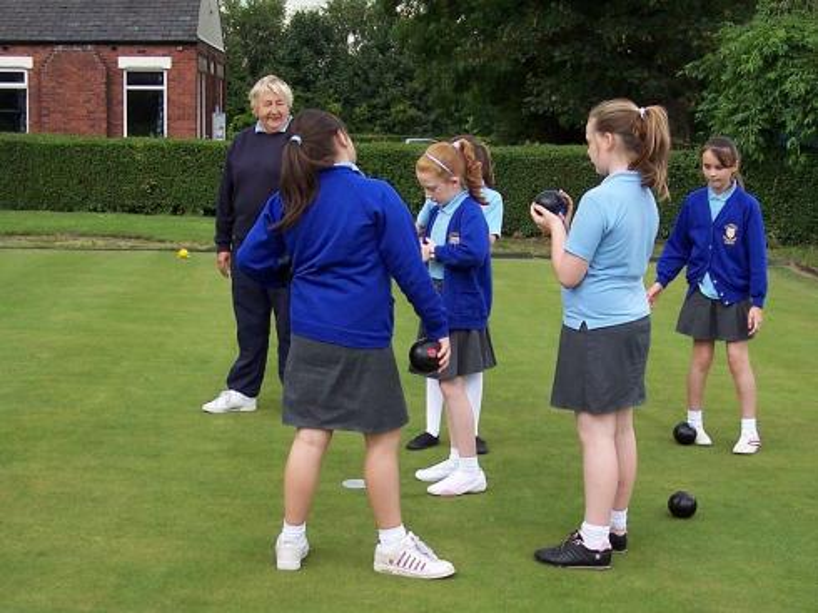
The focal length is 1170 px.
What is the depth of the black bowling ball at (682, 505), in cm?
526.2
